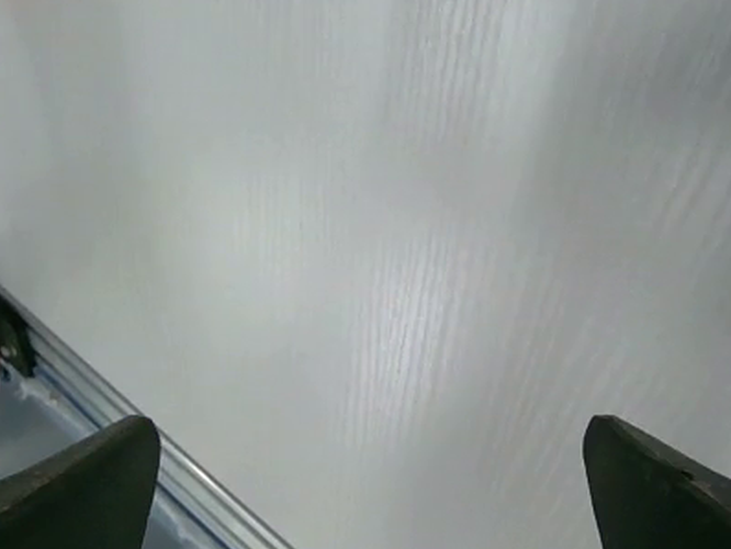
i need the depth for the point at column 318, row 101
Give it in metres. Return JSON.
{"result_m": 0.234}
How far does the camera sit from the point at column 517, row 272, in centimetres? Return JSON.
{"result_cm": 21.0}
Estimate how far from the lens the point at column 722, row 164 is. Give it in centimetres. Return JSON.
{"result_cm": 15.7}
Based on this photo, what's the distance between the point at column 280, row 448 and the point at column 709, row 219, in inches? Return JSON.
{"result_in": 10.2}
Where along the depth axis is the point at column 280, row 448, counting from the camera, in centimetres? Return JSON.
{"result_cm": 36.8}
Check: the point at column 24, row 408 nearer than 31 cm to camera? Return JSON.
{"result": false}
